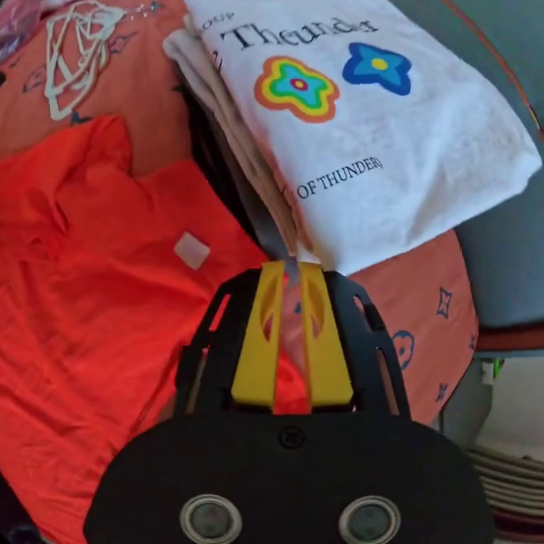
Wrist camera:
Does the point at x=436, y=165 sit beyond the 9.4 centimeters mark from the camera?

yes

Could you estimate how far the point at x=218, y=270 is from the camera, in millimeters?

about 211 millimeters

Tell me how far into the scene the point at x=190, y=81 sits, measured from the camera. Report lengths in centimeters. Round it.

about 18 centimeters

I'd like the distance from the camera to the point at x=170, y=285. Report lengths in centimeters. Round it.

about 20 centimeters

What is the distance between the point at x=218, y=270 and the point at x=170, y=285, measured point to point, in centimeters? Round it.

about 5 centimeters

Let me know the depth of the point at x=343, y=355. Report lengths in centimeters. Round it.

about 7 centimeters

